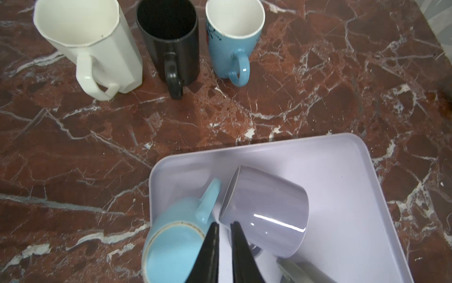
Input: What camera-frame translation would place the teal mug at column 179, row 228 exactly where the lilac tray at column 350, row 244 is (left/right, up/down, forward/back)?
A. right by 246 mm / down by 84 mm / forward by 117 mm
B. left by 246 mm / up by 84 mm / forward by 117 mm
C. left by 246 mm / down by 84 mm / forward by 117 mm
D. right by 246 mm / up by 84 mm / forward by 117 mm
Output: A
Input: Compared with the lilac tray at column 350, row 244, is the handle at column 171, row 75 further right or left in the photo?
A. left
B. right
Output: A
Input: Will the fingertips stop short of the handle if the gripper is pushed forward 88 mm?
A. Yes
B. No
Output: A
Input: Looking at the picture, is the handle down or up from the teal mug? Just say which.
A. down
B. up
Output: B
